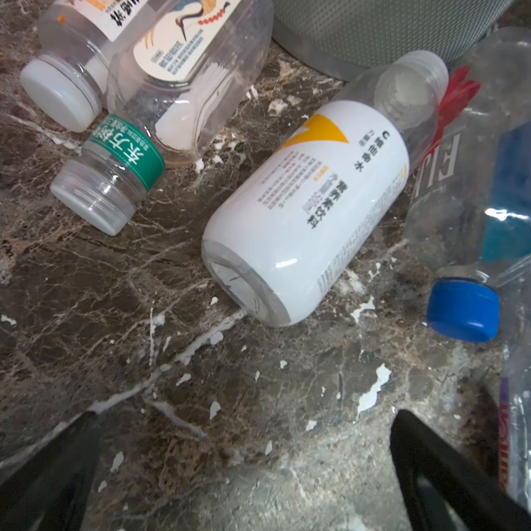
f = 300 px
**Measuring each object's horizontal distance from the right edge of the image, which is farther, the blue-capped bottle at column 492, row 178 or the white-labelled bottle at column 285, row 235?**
The white-labelled bottle.

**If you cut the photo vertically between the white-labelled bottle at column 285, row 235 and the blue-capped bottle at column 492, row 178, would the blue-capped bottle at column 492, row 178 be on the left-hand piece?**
No.

